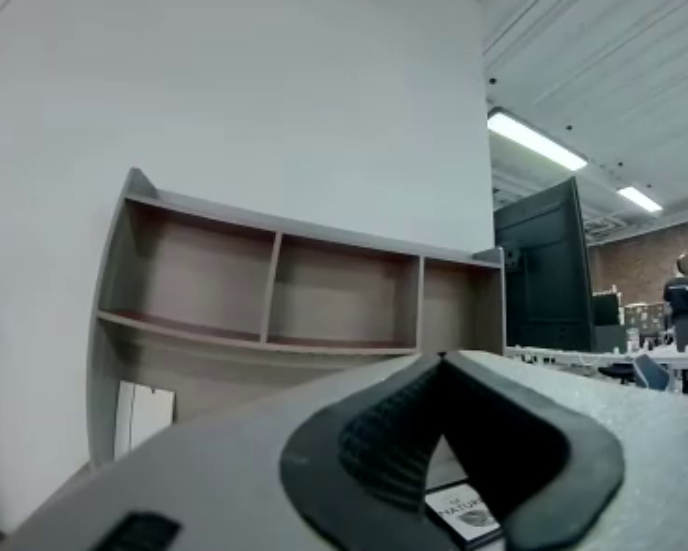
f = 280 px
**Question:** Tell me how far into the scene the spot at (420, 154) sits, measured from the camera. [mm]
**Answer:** 806 millimeters

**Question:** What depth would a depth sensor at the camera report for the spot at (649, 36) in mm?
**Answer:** 688 millimeters

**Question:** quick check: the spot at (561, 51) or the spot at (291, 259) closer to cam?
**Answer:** the spot at (291, 259)

